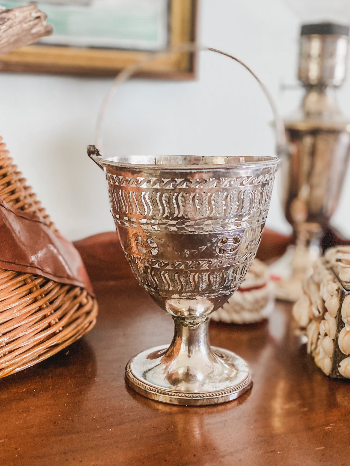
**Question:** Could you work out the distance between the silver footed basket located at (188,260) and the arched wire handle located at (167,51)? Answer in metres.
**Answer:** About 0.220 meters.

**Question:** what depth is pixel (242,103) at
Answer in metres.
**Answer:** About 0.662 meters.

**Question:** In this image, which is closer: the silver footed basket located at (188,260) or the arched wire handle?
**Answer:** The silver footed basket.

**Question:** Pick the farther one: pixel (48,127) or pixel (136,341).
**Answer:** Pixel (48,127).

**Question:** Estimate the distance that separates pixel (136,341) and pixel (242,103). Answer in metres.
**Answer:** About 0.307 meters.

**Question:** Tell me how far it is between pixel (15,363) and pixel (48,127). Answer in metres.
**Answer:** About 0.254 meters.

